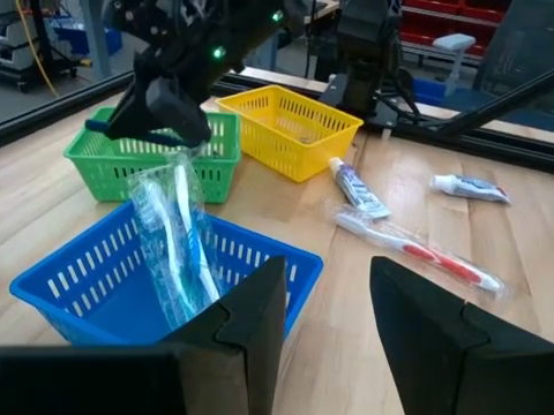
I need the actual distance from the spot at pixel column 80, row 141 to the spot at pixel column 218, row 202, not the on-screen one. Give it in cm. -> 13.9
How distant is the spot at pixel column 167, row 92 from the spot at pixel column 55, row 229 in cm? -> 16.4
Compute the depth of the spot at pixel column 461, row 327 in camera coordinates. Give it in cm. -> 6.2
what is distance between the spot at pixel column 343, row 130 and the spot at pixel column 25, row 248
Give it in cm. -> 33.0
Tell me the distance from the camera to the spot at pixel column 80, row 141. Give it in cm. -> 35.7
